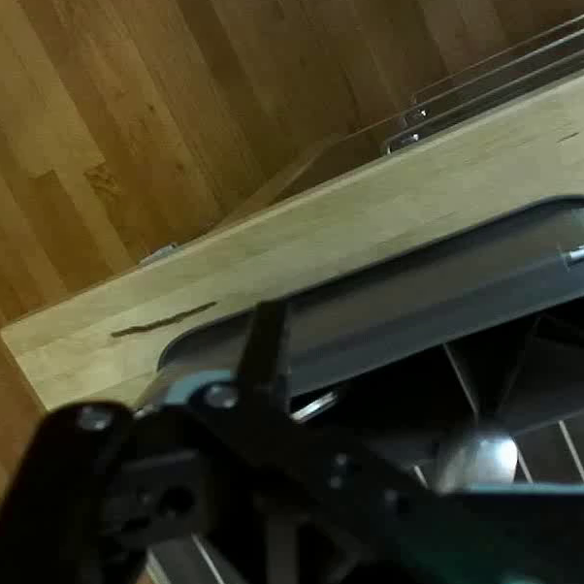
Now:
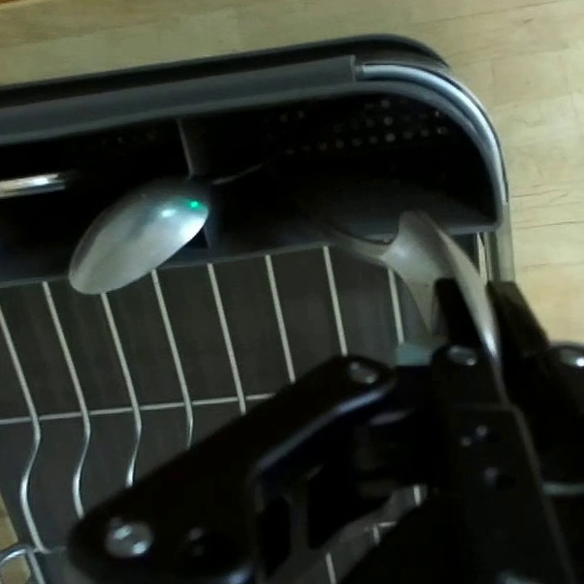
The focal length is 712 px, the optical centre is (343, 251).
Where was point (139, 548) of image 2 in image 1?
on the gripper
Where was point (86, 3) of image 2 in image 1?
[288, 217]
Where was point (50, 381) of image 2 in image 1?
hidden
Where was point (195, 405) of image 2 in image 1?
hidden
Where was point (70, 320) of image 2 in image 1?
hidden
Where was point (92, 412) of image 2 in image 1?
hidden
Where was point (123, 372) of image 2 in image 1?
hidden
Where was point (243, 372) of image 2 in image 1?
hidden
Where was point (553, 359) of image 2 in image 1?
on the gripper
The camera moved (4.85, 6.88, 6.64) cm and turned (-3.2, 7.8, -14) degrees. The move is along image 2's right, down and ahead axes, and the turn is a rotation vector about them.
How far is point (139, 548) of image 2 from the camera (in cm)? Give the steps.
Match in image 1: it moves with the camera, so can't triangulate
Depth by eye ≈ 8.3 cm
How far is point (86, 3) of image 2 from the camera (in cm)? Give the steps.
Match in image 1: (288, 217)
Lens distortion: small
Corrected for the turn = (288, 217) rotated by (3.2, -7.8, 14) degrees = (204, 152)
Disparity in y = 152 - 3 = 149 px
Pixels from centre = 152 - 251 = -99 px
Depth = (focal length * move down - pixels from centre * move ahead) / disparity = (712 * 6.88 - (-99) * 6.64) / 149 = (4898.56 - (-657.36)) / 149 = 5555.92 / 149 = 37.3 cm
